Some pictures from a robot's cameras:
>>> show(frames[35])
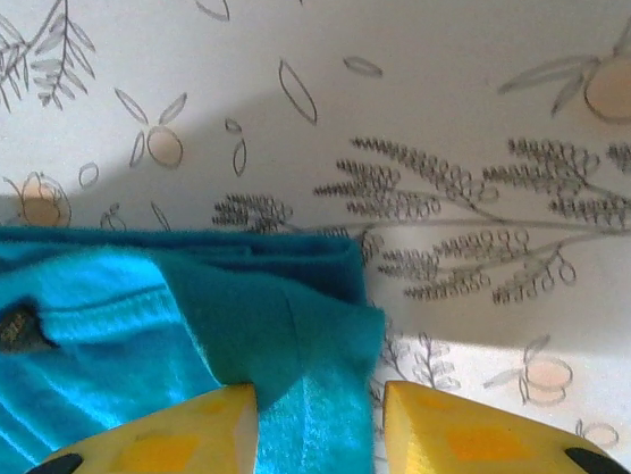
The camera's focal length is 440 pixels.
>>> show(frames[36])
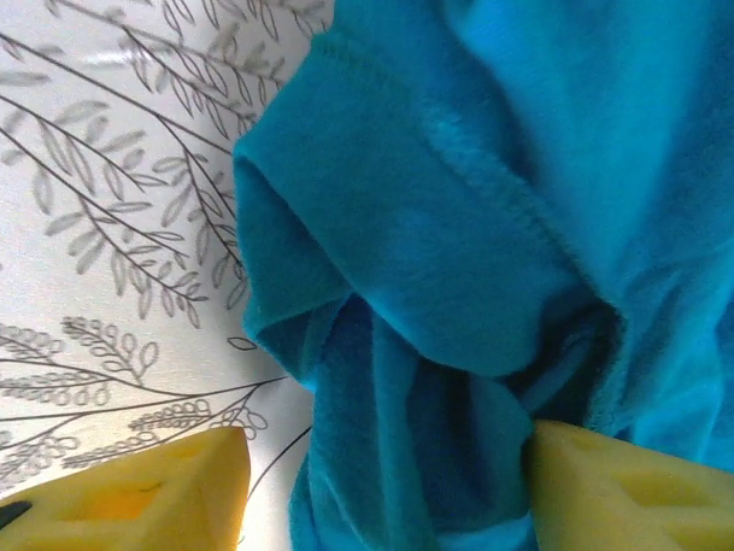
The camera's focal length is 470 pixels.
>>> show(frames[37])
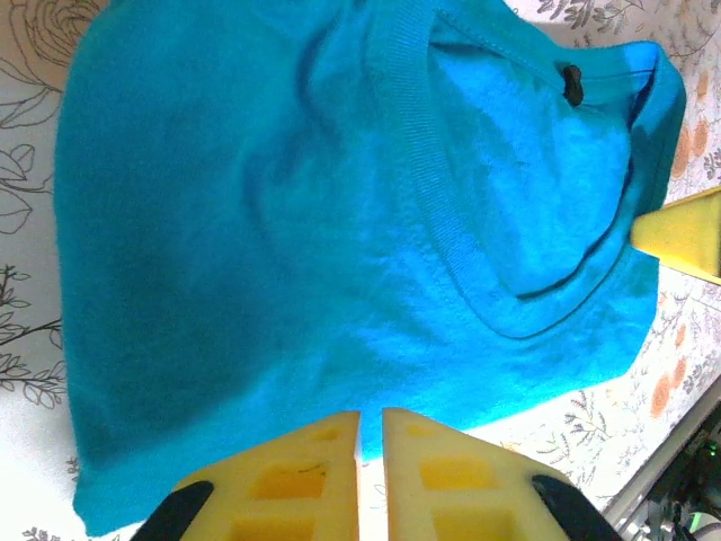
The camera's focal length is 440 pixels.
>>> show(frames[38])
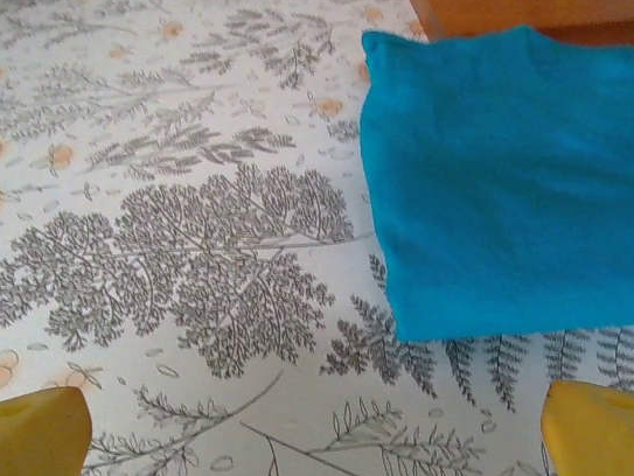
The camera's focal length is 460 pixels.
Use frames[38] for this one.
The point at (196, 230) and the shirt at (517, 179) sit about 13 centimetres from each other.
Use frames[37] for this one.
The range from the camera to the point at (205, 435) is 11 centimetres.
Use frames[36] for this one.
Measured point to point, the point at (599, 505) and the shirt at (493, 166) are 5 centimetres apart.
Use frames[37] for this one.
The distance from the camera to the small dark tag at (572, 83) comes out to 17 centimetres.
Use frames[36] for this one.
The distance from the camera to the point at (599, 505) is 6 centimetres.
